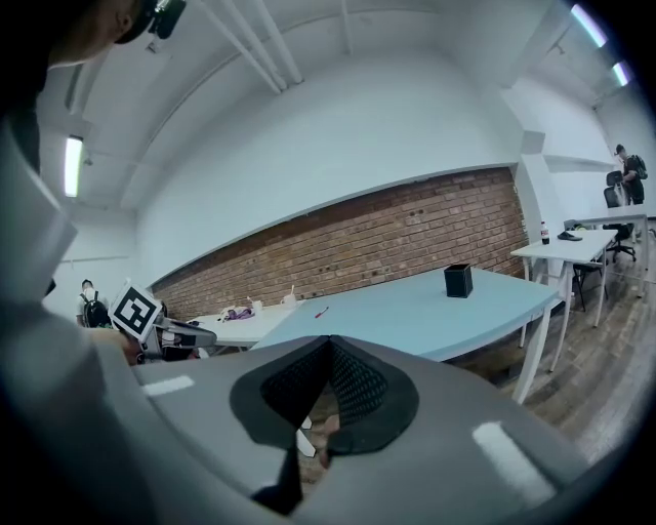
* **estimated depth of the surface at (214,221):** 1.29 meters
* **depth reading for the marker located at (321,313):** 0.83 meters
